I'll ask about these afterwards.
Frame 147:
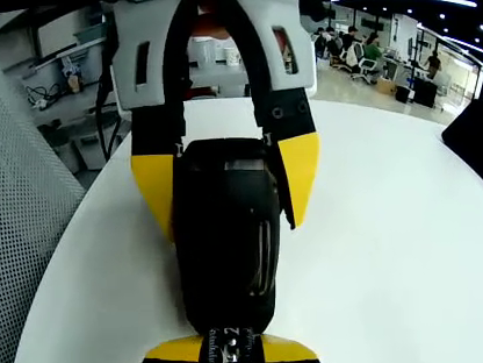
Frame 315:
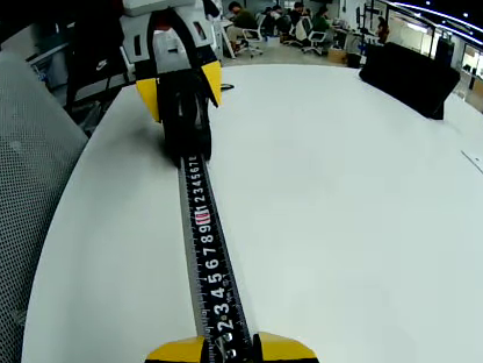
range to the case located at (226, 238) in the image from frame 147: 0.091 meters.
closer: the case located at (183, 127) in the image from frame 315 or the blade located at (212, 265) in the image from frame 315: The blade.
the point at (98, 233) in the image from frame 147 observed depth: 0.175 meters.
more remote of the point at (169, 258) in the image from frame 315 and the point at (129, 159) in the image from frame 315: The point at (129, 159) in the image from frame 315.
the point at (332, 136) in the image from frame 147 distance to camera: 0.322 meters.
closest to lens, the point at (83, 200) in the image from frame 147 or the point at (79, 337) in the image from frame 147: The point at (79, 337) in the image from frame 147.
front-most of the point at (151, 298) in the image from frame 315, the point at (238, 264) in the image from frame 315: The point at (151, 298) in the image from frame 315.
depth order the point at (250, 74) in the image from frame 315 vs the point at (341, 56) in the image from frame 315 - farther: The point at (341, 56) in the image from frame 315.
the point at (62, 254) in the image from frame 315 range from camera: 0.157 meters.
